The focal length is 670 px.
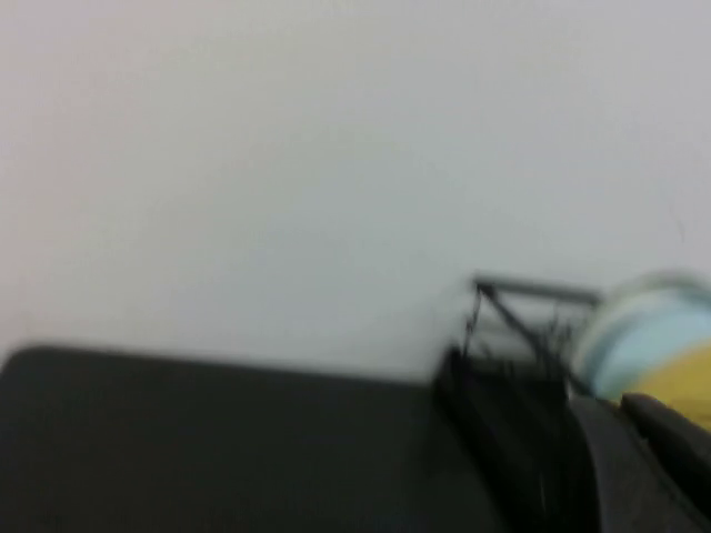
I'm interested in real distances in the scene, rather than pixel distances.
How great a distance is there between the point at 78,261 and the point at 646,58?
581 mm

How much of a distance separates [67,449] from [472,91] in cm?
47.1

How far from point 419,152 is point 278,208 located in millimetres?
148

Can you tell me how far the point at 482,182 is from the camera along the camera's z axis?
68.2cm

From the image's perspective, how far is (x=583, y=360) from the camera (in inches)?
24.88

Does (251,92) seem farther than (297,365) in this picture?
No

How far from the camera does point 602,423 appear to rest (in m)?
0.098

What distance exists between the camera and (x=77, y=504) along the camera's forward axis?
46.2 cm

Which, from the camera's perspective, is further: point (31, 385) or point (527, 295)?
point (527, 295)

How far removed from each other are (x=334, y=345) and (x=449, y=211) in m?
0.189

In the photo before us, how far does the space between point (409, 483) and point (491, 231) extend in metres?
0.279

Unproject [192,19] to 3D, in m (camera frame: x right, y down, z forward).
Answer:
(-0.135, -0.219, 0.577)

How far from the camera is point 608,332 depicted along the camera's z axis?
629mm

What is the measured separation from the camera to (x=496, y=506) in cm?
56.7

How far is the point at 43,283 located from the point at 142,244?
9.9 cm

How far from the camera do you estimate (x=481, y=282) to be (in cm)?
72.6

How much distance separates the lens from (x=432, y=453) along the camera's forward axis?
620 millimetres

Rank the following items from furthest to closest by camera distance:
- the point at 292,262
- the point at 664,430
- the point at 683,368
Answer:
the point at 292,262, the point at 683,368, the point at 664,430

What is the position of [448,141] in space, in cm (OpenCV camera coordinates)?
(9.5, -13.1, 65.8)

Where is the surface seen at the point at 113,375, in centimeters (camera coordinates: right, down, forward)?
(-22.0, 9.3, 62.5)

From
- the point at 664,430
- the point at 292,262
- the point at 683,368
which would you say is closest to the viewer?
the point at 664,430

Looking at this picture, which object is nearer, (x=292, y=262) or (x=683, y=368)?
(x=683, y=368)

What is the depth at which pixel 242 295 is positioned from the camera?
2.242 feet
